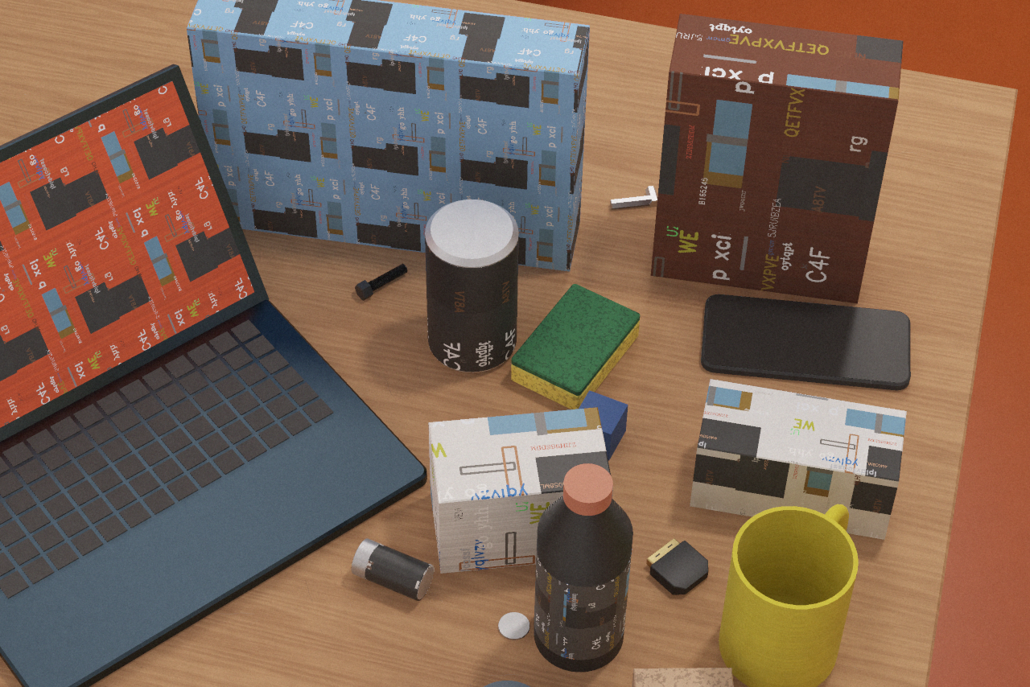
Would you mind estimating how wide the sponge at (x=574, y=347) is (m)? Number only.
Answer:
0.06
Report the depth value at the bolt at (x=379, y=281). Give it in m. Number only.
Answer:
1.60
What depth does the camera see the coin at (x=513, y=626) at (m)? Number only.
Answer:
1.41
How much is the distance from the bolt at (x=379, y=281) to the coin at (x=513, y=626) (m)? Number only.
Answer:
0.32
